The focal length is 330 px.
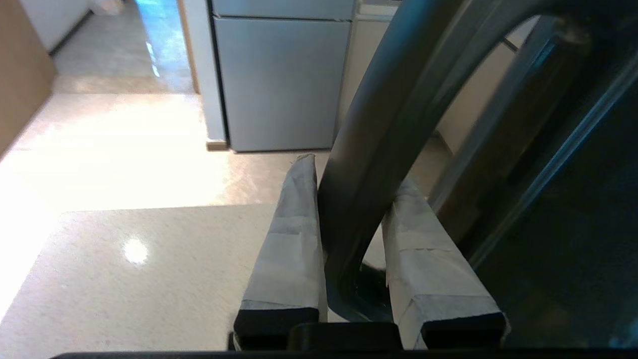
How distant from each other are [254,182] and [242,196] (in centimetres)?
12.6

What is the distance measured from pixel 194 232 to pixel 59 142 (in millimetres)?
2123

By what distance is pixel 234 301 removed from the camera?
1.610 feet

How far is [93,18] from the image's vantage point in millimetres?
3486

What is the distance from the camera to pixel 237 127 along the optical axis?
1.922 m

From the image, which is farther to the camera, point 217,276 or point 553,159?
point 217,276

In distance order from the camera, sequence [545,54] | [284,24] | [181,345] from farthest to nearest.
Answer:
[284,24] > [181,345] > [545,54]

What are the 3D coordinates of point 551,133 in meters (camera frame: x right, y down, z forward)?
(0.082, -0.016, 0.113)

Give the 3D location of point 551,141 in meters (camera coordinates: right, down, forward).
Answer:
(0.083, -0.013, 0.115)

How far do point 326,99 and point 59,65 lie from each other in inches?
97.12

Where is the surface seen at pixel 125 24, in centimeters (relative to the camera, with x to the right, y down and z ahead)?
(-206.8, -165.8, 346.0)

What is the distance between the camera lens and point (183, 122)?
7.571 feet

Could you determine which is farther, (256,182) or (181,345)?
(256,182)

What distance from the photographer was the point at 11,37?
2114 mm

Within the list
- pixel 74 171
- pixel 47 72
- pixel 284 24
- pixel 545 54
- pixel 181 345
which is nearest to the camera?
pixel 545 54

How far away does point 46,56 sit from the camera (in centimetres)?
249.8

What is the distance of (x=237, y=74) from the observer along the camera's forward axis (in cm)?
169.3

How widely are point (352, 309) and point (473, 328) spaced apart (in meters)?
0.070

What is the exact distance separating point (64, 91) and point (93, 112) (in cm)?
41.4

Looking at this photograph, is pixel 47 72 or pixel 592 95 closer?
pixel 592 95

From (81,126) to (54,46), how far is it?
1.238 m

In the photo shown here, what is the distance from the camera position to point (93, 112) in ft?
7.647

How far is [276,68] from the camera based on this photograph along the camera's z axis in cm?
169.5
